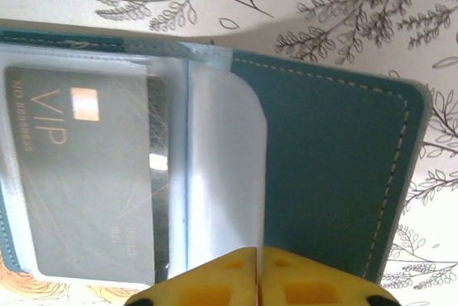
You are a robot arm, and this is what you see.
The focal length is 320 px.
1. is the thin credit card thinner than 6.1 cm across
Yes
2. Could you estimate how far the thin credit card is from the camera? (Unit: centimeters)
10.2
